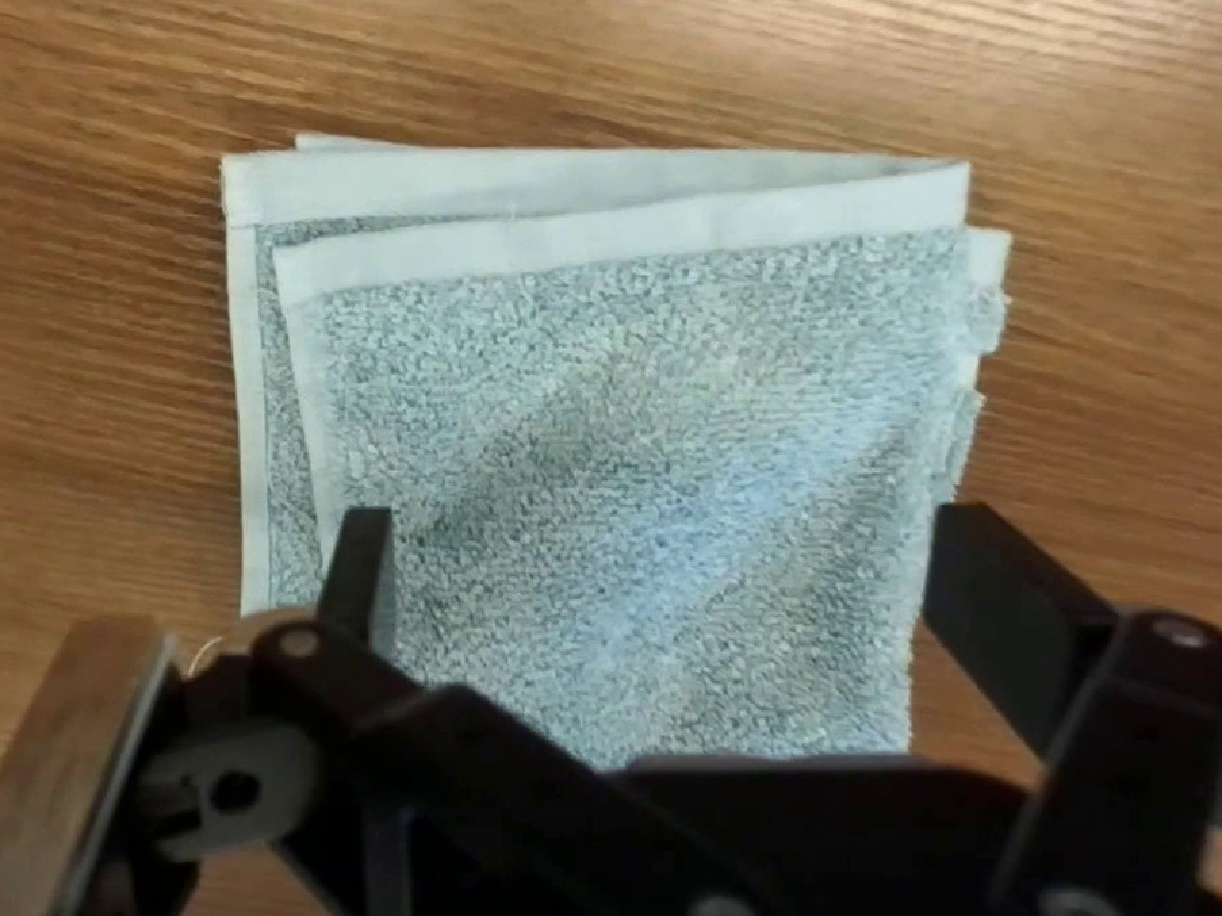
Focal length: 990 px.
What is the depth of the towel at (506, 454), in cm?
26.4
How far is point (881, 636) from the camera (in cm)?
28.1
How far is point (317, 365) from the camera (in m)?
0.25
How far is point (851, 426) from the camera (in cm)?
26.2
